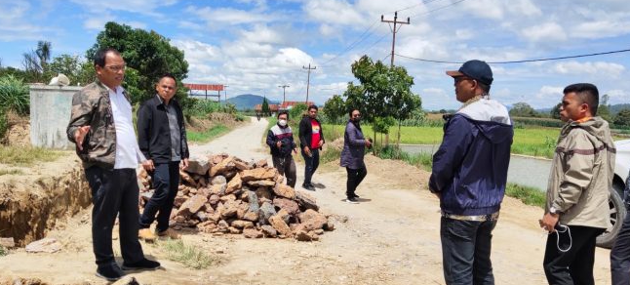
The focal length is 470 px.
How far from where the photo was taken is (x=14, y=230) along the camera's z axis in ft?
17.3

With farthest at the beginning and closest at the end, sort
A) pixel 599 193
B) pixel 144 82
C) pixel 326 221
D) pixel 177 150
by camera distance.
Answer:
1. pixel 144 82
2. pixel 326 221
3. pixel 177 150
4. pixel 599 193

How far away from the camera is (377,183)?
1136 centimetres

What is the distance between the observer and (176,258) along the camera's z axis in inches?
178

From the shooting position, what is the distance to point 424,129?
137ft

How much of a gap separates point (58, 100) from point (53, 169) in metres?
4.20

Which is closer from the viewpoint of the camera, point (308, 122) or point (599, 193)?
point (599, 193)

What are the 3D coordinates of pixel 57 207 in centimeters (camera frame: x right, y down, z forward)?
(-333, 84, 616)

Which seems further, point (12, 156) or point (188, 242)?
point (12, 156)

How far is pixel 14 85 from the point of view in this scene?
1487 cm

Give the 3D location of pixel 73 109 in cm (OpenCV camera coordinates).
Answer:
(-178, -24, 353)

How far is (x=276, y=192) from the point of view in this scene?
712cm

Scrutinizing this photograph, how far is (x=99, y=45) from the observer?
91.5 ft

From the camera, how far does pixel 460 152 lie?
275 centimetres

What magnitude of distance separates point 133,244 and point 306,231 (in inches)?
103

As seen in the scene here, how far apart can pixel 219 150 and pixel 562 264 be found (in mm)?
17897

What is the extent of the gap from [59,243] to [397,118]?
41.5ft

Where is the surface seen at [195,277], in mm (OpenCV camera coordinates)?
(-1026, 1163, 4060)

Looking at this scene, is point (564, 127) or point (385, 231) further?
point (385, 231)

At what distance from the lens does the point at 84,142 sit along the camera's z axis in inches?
137

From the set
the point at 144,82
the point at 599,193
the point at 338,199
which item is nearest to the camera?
the point at 599,193

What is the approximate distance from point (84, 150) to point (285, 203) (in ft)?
12.1

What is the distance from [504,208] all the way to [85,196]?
721 centimetres
